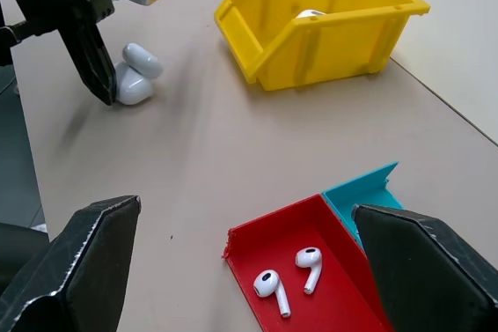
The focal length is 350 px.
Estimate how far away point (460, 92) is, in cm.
35.1
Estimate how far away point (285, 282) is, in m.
0.224
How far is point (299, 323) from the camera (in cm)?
20.9
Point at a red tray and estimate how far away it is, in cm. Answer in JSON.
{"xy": [344, 312], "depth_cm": 21.3}
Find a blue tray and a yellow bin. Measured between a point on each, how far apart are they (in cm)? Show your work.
Blue tray: at (367, 188), depth: about 26.1 cm
Yellow bin: at (283, 50), depth: about 30.1 cm
Offset in the image plane: about 13.3 cm
Depth offset = 30.1 - 26.1 = 4.0 cm
Straight-line distance = sqrt(offset in the image plane^2 + depth offset^2) = sqrt(13.3^2 + 4.0^2) = 13.9 cm
